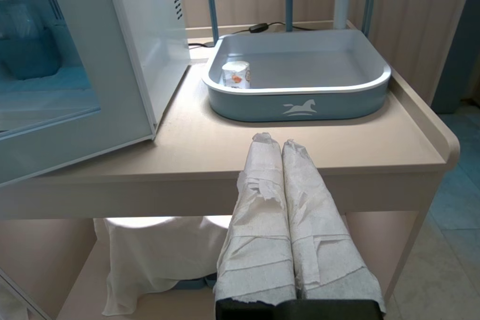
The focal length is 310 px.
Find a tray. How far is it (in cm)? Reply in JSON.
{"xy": [320, 71], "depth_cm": 70.1}
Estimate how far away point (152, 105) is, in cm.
49.3
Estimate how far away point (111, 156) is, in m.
0.490
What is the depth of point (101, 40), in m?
0.395
